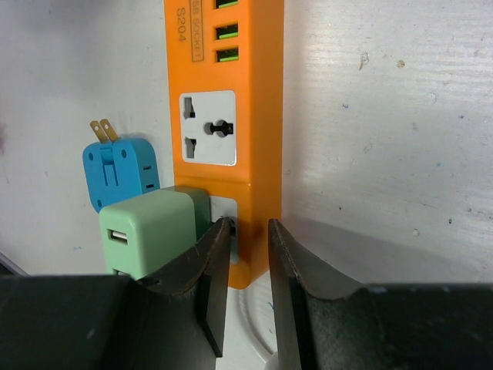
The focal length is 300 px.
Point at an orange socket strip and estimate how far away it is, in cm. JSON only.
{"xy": [209, 59], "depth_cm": 13.3}
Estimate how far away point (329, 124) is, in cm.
14.3
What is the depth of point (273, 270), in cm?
12.1
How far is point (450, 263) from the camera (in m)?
0.128
